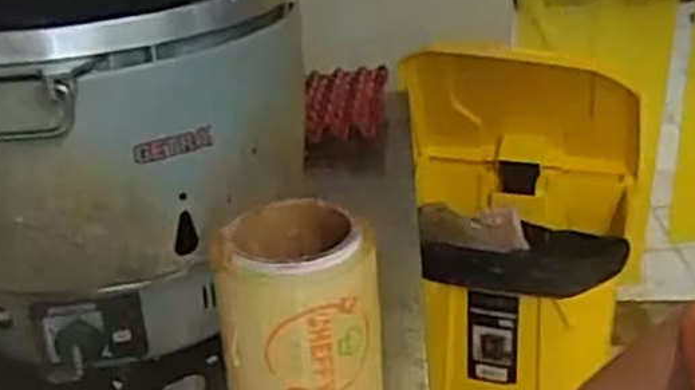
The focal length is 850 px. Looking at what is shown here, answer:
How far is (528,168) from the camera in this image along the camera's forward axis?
5.484ft

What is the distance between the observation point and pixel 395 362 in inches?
35.66

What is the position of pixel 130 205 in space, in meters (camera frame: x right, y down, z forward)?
(-0.193, 0.009, 0.744)

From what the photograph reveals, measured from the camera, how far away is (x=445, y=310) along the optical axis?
1.53 m

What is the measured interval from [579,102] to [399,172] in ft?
1.35

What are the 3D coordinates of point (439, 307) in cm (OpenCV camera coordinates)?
(16.5, 20.2, 153.0)

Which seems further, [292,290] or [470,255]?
[470,255]

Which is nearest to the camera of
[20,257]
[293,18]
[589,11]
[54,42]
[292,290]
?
[292,290]

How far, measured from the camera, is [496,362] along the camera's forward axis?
1.59m

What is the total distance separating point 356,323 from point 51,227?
341 mm

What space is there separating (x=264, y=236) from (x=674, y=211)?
70.74 inches

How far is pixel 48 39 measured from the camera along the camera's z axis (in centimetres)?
66.2

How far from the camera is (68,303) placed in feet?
2.62

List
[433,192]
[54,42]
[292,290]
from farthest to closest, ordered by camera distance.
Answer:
[433,192] > [54,42] > [292,290]

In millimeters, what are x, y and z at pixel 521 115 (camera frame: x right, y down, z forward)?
(330, -151, 1629)

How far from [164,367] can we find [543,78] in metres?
0.92

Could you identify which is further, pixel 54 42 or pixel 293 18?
pixel 293 18

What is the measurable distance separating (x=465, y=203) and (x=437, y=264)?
38.9 centimetres

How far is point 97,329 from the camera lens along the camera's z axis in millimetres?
802

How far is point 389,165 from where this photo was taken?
1.39 meters

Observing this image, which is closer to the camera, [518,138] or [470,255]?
[470,255]

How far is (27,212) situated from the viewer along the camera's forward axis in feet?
2.36

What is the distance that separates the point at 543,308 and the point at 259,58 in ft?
2.98
